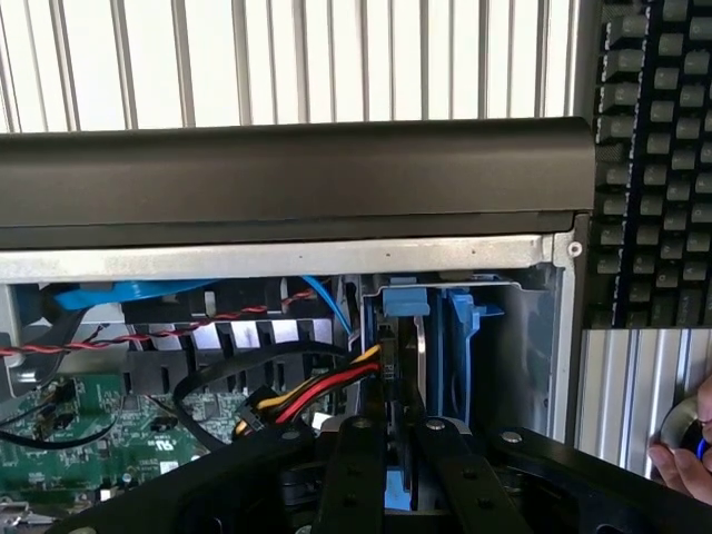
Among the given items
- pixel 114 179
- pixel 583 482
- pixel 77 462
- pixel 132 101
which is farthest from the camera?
pixel 77 462

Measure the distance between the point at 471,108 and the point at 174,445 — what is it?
0.325 meters

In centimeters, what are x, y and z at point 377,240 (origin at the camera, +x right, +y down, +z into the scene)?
(0.7, -1.0, 14.2)

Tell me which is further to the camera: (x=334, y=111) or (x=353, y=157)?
(x=334, y=111)

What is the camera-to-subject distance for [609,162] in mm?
280

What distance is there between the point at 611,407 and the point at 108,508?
1.219 feet

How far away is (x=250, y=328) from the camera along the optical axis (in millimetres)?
222

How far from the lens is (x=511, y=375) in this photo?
0.203 m

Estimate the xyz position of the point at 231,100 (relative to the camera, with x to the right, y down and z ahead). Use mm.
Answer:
(-86, -119, 303)

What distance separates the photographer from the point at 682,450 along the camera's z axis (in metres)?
0.331

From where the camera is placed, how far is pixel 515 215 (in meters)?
0.141

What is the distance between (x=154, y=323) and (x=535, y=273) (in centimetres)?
18.0

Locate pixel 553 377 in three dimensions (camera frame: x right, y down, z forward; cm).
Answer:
(7.3, 3.9, 16.0)

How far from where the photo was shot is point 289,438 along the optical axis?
0.099m

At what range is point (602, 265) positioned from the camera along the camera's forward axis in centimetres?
28.4

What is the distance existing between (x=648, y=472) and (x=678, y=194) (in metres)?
0.231

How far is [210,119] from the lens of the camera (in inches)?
12.02

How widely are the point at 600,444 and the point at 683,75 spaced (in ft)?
0.898

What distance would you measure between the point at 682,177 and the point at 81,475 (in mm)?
470

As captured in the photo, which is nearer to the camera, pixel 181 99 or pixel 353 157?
pixel 353 157

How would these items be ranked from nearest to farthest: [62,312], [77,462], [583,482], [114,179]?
[583,482], [114,179], [62,312], [77,462]

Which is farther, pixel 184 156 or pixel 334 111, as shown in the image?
pixel 334 111

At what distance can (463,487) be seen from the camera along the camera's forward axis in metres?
0.077
